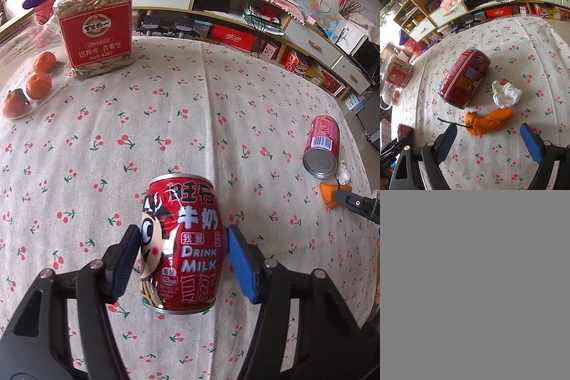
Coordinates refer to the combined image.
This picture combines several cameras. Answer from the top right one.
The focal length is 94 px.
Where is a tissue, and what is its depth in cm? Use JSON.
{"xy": [506, 94], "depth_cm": 12.2}
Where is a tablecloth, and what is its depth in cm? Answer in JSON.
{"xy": [541, 56], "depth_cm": 13.5}
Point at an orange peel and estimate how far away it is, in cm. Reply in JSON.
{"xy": [488, 122], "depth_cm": 11.7}
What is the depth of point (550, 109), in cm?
11.2
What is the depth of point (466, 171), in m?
0.122
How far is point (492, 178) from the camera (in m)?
0.108
